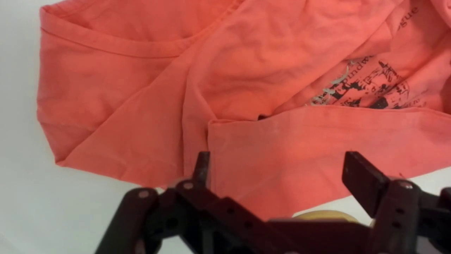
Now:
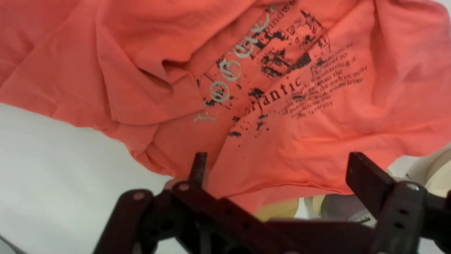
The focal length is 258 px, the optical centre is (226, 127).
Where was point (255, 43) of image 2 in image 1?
[332, 94]
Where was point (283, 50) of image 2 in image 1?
[359, 99]
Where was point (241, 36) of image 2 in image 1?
[320, 89]
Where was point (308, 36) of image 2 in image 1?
[384, 85]
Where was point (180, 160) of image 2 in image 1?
hidden
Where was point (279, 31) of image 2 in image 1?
[356, 82]
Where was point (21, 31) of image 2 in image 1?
[104, 95]
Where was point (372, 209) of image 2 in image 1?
on the gripper
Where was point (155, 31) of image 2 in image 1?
[240, 88]
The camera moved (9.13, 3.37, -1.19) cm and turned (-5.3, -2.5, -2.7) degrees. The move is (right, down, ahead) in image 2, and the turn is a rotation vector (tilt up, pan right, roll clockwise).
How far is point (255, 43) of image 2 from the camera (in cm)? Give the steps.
Same point in image 1: (332, 94)
Lens distortion: small
Corrected for the turn = (332, 94) rotated by (5.3, 2.5, 2.7) degrees = (349, 74)
Shift in x = 349 - 255 = 94 px
Pixels from centre = 349 - 226 = 123 px
Depth = (focal length * move right - pixels from centre * move ahead) / shift = (258 * 9.13 - 123 * (-1.19)) / 94 = (2355.54 - (-146.37)) / 94 = 2501.91 / 94 = 26.6 cm
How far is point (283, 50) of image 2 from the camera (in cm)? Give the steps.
Same point in image 1: (359, 99)
Lens distortion: small
Corrected for the turn = (359, 99) rotated by (5.3, 2.5, 2.7) degrees = (377, 80)
Shift in x = 377 - 283 = 94 px
Pixels from centre = 377 - 226 = 151 px
Depth = (focal length * move right - pixels from centre * move ahead) / shift = (258 * 9.13 - 151 * (-1.19)) / 94 = (2355.54 - (-179.69)) / 94 = 2535.23 / 94 = 27.0 cm
